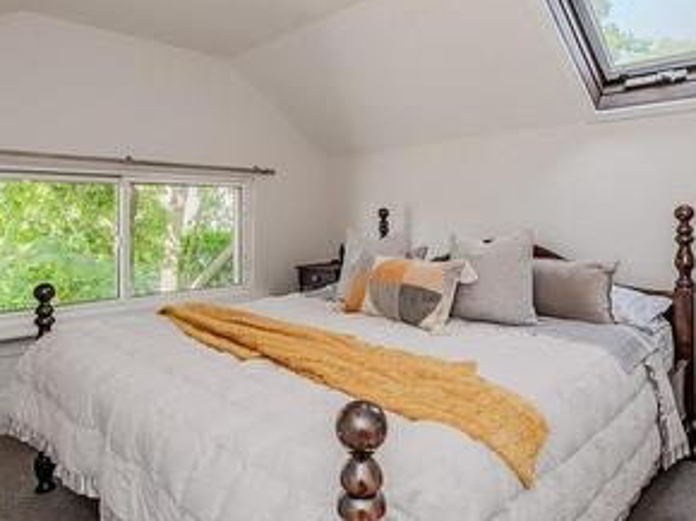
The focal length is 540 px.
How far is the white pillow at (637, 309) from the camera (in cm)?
256.3
